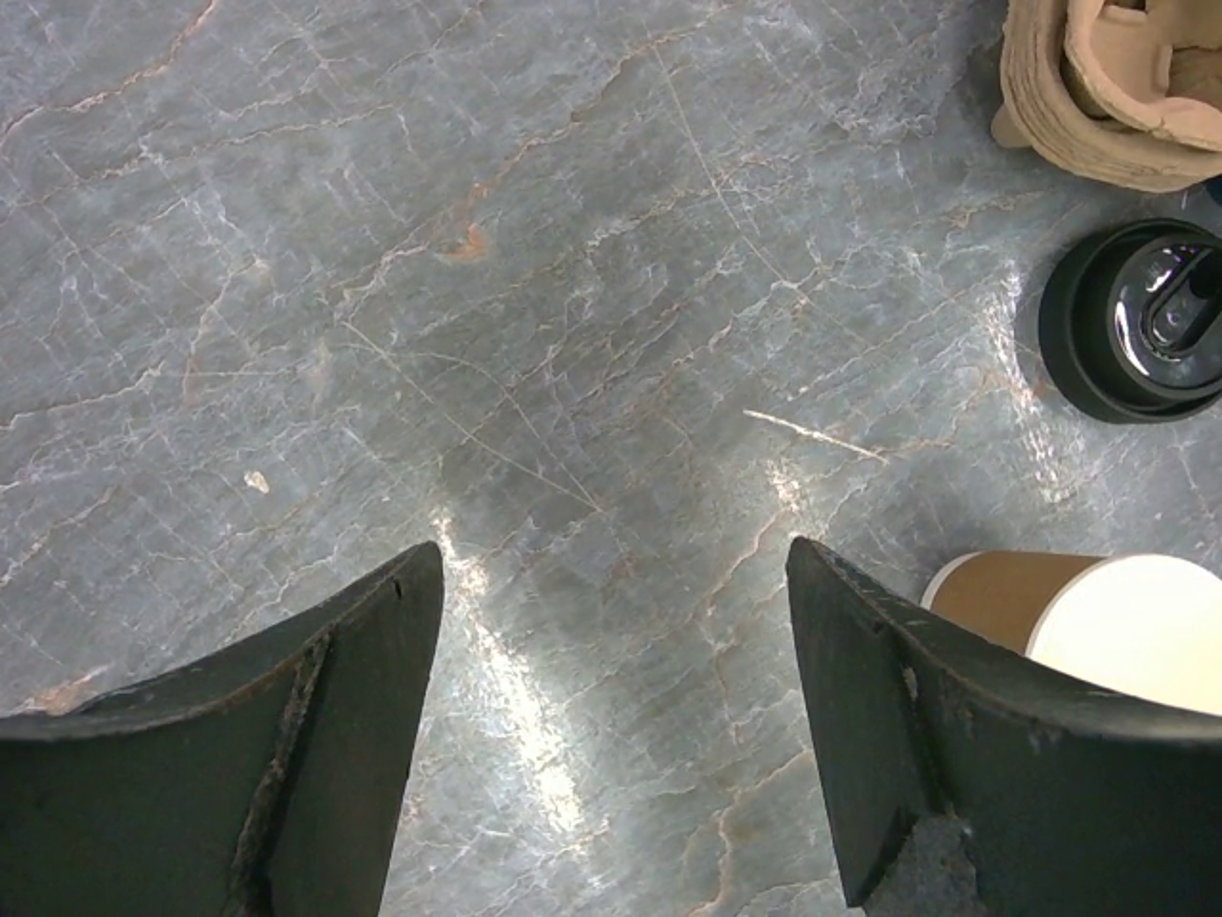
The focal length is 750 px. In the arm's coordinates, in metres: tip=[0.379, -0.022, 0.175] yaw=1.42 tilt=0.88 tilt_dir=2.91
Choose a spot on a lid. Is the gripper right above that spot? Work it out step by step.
Lid: at (1131, 625)
Going straight down, the gripper lands at: (579, 506)
Gap right in the image ≈ 0.180 m
Gap up in the image ≈ -0.036 m
Image right, in the arm's axes = (cos(yaw), sin(yaw)) = (cos(1.42), sin(1.42)) = (0.150, 0.989)
Image up, in the arm's axes = (-sin(yaw), cos(yaw)) = (-0.989, 0.150)
Move = gap right × image right + gap up × image up = 0.180 × (0.150, 0.989) + (-0.036) × (-0.989, 0.150) = (0.063, 0.173) m
Goal = tip + move = (0.379, -0.022) + (0.063, 0.173) = (0.442, 0.151) m
Length of the move = √(0.063² + 0.173²) = 0.184 m
Lined up (within 0.02 m)? 0.184 ≥ 0.02, so no
